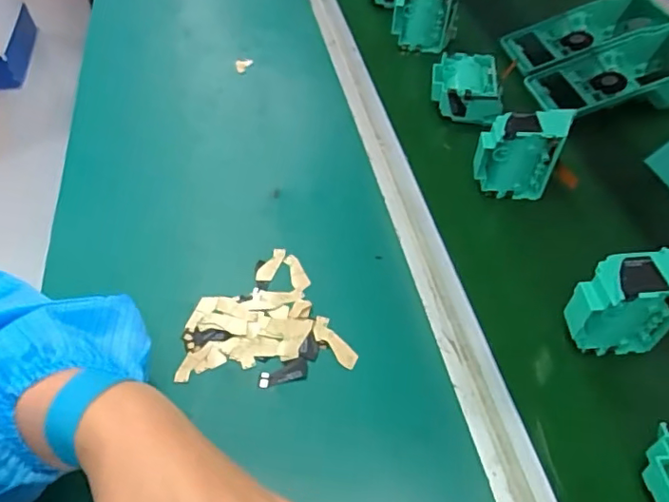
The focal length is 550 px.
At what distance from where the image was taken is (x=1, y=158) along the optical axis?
1.88 metres

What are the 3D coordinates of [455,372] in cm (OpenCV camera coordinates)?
(8.6, 8.6, 39.7)

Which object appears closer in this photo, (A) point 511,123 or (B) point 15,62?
(A) point 511,123

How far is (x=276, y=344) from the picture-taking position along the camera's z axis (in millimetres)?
408

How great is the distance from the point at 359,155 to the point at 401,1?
237mm

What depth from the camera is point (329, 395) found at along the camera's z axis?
38.6 cm

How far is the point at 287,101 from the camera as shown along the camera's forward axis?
0.62 m

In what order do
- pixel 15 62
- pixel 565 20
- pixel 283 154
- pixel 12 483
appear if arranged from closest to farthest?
pixel 12 483 < pixel 283 154 < pixel 565 20 < pixel 15 62

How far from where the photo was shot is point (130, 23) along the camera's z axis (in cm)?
66.2

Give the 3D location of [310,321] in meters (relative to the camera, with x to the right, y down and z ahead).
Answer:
(-0.019, 0.054, 0.420)

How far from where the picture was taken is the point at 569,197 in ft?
1.67

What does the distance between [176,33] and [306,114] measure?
22.2 cm

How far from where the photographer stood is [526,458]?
1.175ft

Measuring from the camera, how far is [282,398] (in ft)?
1.26

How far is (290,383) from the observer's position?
1.277 ft

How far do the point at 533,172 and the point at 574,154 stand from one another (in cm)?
15.5

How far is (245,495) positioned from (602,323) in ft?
0.88

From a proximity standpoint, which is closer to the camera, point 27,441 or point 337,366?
point 27,441

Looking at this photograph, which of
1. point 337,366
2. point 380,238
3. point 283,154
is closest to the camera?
point 337,366

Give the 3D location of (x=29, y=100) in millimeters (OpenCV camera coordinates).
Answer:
(-1095, -541, 1926)

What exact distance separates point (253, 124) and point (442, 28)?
27.2cm

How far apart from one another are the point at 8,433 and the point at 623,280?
0.37m

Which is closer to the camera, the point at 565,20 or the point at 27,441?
the point at 27,441
